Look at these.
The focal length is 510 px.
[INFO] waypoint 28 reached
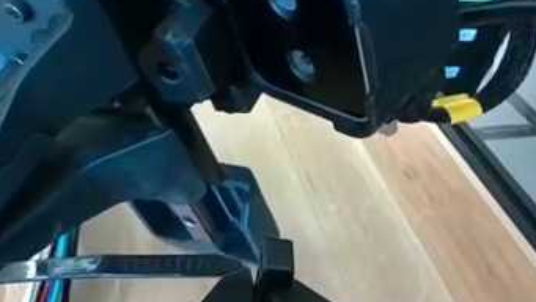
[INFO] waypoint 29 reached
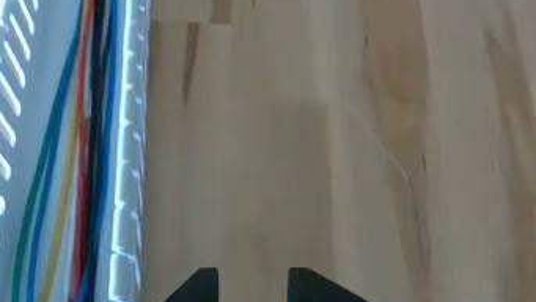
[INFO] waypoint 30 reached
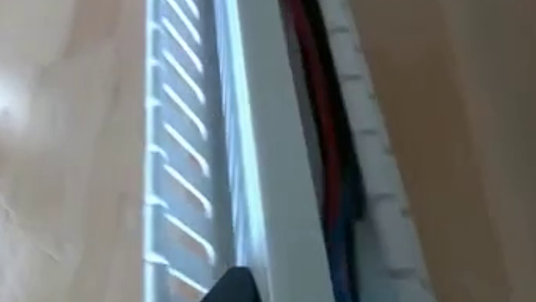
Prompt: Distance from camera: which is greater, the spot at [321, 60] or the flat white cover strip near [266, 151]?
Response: The spot at [321, 60].

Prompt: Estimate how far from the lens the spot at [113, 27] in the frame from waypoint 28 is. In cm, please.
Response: ~10.8 centimetres.

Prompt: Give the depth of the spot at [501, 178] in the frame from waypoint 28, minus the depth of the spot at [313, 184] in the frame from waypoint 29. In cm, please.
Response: 7.7 centimetres.

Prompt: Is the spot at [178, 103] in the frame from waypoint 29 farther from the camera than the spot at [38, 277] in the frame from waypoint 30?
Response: Yes.

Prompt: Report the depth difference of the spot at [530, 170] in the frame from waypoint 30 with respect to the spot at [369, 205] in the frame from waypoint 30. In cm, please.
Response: ~2.5 centimetres.

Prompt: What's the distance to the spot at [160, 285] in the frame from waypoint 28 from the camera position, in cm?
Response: ~19.3 centimetres.

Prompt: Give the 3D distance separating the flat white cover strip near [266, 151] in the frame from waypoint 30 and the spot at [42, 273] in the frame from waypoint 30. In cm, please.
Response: ~11.8 centimetres.

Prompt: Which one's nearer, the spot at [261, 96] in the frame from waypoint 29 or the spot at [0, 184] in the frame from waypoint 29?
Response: The spot at [0, 184] in the frame from waypoint 29.

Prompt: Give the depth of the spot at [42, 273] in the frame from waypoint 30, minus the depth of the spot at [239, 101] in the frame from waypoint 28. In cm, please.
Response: 3.2 centimetres.

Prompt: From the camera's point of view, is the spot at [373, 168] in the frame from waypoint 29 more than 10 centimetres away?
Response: Yes.

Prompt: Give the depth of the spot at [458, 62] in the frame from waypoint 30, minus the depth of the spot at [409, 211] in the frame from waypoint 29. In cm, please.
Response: -4.9 centimetres.

